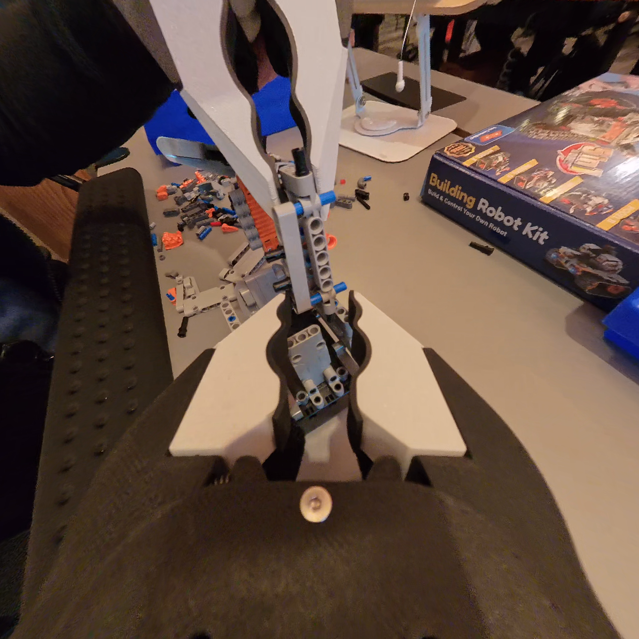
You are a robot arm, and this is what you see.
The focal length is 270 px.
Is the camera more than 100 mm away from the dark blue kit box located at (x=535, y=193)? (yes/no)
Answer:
yes
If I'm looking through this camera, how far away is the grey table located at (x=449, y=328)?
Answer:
roughly 241 mm
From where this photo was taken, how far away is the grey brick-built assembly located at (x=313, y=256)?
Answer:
roughly 124 mm
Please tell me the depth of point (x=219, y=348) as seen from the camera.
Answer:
roughly 92 mm
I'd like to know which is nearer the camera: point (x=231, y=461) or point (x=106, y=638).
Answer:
point (x=106, y=638)
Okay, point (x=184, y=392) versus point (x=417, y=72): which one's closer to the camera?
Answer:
point (x=184, y=392)
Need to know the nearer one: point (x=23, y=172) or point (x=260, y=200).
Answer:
point (x=260, y=200)
